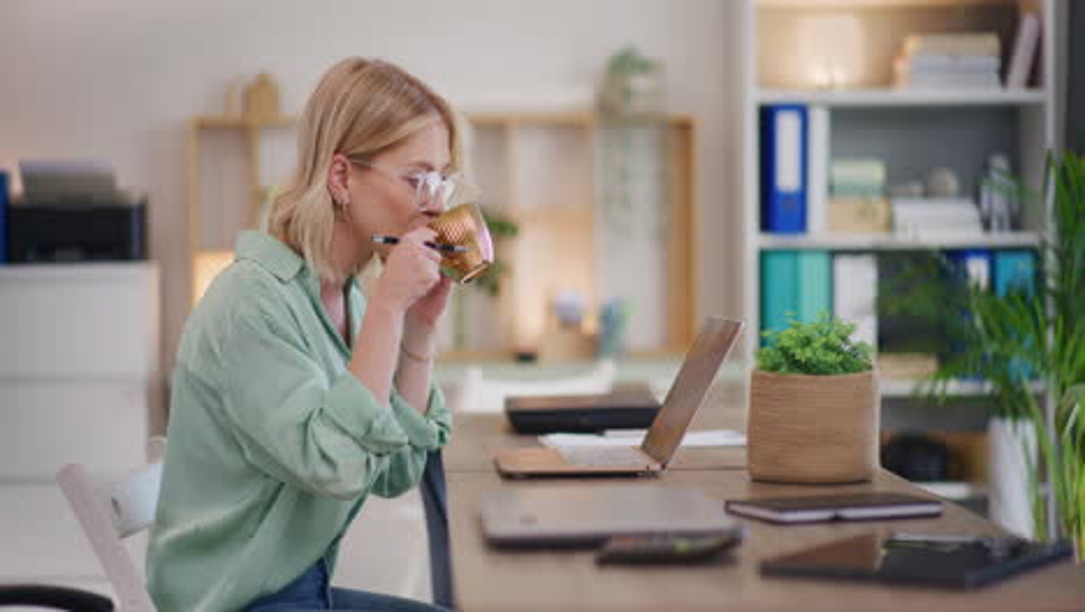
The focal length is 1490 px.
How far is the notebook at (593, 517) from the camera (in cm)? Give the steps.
Endpoints: (480, 520), (727, 512)
Actual size ≈ 25.6 cm
Size in pixels = √((727 − 480)² + (520 − 512)²) = 247 px
Depth = focal length × actual size ÷ size in pixels = 1490 × 25.6 ÷ 247 = 154.4 cm
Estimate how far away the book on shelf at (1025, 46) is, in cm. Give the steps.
Endpoints: (1033, 12), (1015, 89)
Actual size ≈ 25.1 cm
Size in pixels = √((1033 − 1015)² + (89 − 12)²) = 79 px
Depth = focal length × actual size ÷ size in pixels = 1490 × 25.1 ÷ 79 = 473.4 cm
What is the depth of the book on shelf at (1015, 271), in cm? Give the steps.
Endpoints: (1004, 250), (1004, 293)
Actual size ≈ 13.7 cm
Size in pixels = 293 − 250 = 43 px
Depth = focal length × actual size ÷ size in pixels = 1490 × 13.7 ÷ 43 = 474.7 cm
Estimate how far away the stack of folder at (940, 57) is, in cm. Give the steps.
Endpoints: (893, 60), (1001, 60)
Actual size ≈ 34.7 cm
Size in pixels = 1001 − 893 = 108 px
Depth = focal length × actual size ÷ size in pixels = 1490 × 34.7 ÷ 108 = 478.7 cm
